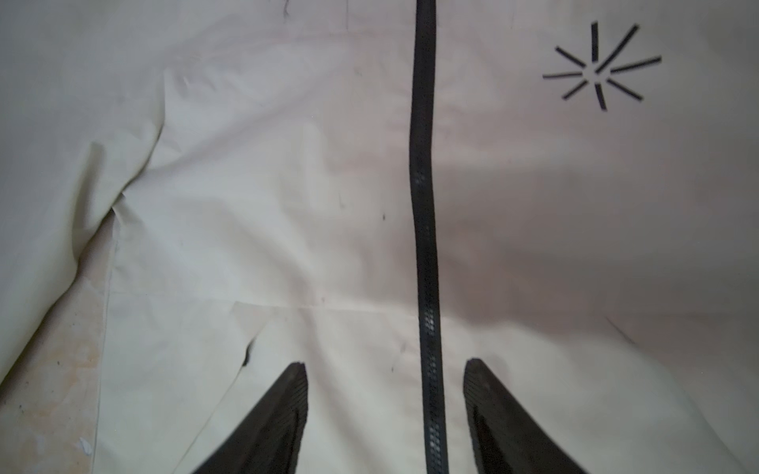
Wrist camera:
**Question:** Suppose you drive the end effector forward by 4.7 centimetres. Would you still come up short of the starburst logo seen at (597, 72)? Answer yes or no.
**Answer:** yes

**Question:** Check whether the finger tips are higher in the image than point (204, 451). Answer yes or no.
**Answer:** yes

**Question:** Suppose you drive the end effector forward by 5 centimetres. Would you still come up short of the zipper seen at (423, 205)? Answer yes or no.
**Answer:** yes

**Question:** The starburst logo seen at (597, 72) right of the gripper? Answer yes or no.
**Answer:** yes

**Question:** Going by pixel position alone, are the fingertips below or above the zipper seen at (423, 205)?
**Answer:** below

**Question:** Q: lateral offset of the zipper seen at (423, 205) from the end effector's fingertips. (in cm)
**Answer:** right: 2.6

